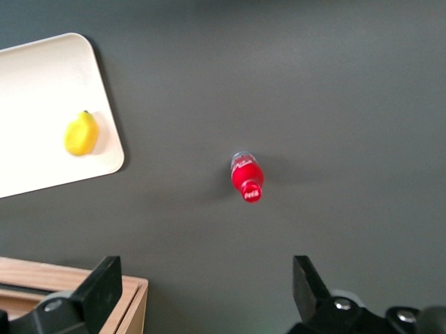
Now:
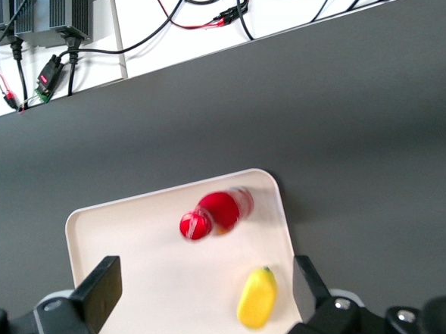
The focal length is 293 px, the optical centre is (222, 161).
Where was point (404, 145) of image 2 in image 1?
[185, 17]
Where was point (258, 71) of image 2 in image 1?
out of view
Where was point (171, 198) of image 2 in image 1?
[3, 61]
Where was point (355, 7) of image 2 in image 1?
out of view
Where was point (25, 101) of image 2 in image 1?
out of view
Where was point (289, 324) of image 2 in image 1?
[109, 156]
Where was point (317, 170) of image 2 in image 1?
[123, 36]
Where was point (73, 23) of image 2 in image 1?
out of view
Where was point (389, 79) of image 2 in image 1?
out of view
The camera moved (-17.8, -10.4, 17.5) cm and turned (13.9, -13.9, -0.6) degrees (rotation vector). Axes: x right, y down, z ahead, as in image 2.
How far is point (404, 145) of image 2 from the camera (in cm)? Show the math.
Same point in image 1: (185, 17)
Lens distortion: small
Corrected for the turn = (185, 17) rotated by (-13.9, 13.9, 0.6) degrees = (258, 98)
Parallax in x = 258 − 404 = -146 px
Pixels from centre = 258 − 222 = 36 px
Depth = (focal length × move right − pixels from centre × move ahead) / parallax = (293 × (-17.8) − 36 × 17.5) / (-146) = (-5215.4 − 630) / (-146) = -5845.4 / (-146) = 40.0 cm
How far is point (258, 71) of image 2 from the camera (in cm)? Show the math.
Same point in image 1: out of view, so can't triangulate
Depth ≈ 44.8 cm
